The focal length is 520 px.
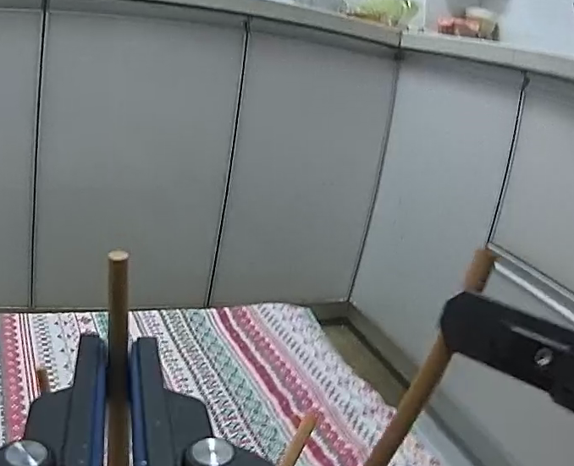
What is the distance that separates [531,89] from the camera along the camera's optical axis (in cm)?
85.0

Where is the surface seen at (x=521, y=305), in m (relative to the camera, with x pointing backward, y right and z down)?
(-0.885, 0.443, 0.128)

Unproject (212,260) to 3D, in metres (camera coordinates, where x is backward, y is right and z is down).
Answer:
(-1.124, -0.162, 0.058)

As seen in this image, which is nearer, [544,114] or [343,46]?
[544,114]

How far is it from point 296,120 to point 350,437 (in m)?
0.739

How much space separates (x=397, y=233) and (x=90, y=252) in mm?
695

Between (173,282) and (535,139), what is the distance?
2.589 feet

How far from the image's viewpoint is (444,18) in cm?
153.5

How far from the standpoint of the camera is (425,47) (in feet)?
3.494

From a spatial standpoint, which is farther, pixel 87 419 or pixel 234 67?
pixel 234 67

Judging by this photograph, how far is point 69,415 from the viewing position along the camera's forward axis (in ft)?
0.271

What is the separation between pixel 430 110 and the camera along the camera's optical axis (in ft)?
3.609

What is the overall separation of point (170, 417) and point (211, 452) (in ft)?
0.045

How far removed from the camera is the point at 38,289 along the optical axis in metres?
0.952

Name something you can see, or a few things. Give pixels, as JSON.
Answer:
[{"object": "chopstick", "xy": [117, 450]}]

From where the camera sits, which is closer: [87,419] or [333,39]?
[87,419]

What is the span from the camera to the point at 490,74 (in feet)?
3.066

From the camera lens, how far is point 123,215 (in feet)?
3.229
